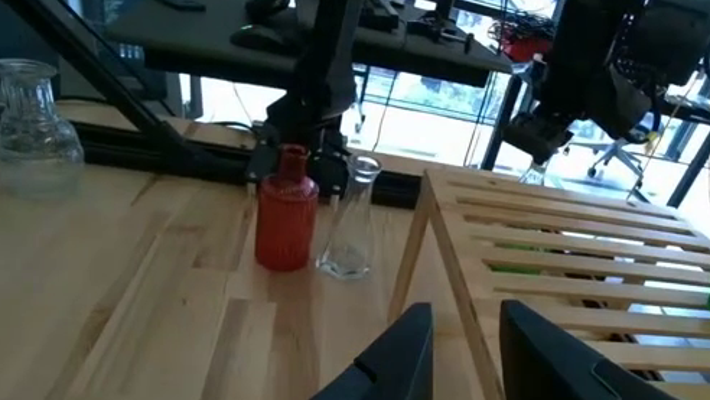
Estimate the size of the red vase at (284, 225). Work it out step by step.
True span ~ 13.2 cm
Edge pixels: (279, 271), (293, 145)
Apparent span = sqrt((293 - 279)**2 + (271 - 145)**2) = 127 px
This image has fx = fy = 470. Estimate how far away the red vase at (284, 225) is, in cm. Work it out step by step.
Distance from the camera = focal length * true span / apparent span = 470 * 13.2 / 127 = 48.9 cm
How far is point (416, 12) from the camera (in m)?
1.18
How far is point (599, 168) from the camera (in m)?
3.49
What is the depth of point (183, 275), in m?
0.45
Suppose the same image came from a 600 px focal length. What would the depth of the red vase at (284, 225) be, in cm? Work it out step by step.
Distance from the camera = focal length * true span / apparent span = 600 * 13.2 / 127 = 62.4 cm
